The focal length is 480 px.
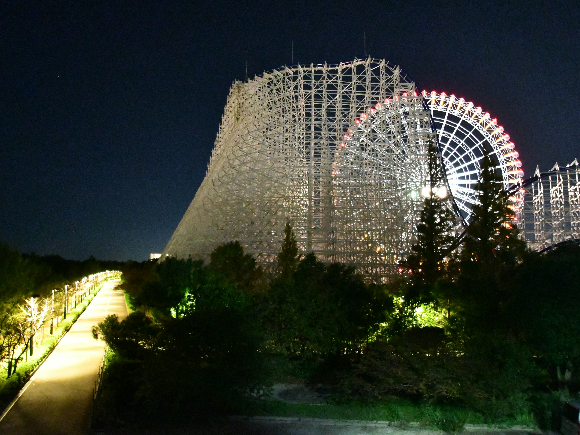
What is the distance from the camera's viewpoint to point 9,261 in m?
21.1

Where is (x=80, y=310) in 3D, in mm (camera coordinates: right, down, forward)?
(-12642, 5589, 29045)

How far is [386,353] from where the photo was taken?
11.9 meters

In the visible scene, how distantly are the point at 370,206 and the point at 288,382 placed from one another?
13.6 metres

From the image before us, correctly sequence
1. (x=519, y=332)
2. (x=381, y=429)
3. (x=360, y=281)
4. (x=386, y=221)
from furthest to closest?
(x=386, y=221) > (x=360, y=281) > (x=519, y=332) > (x=381, y=429)

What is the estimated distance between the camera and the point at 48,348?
16758mm

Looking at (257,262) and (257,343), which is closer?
(257,343)

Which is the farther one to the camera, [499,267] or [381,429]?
[499,267]

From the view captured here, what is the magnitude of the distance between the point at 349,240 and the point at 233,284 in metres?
8.77

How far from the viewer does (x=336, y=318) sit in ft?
47.3

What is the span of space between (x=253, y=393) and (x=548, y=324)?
25.1ft

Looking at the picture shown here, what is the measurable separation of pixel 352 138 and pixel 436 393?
61.5 feet

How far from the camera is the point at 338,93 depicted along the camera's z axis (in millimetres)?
25299

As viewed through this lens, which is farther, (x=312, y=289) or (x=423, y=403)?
(x=312, y=289)

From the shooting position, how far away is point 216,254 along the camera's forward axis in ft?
72.0

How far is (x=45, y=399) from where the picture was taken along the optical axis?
11.4m

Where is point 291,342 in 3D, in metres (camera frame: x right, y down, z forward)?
(0.04, 3.58, 13.74)

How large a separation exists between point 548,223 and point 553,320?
74.2 ft

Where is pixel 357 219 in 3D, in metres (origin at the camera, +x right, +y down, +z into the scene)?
(3.35, 0.10, 23.76)

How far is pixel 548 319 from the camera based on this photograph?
1215 cm

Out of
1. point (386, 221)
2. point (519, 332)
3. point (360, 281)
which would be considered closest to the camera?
point (519, 332)

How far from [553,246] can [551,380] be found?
40.5ft

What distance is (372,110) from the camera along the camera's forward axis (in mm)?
27055
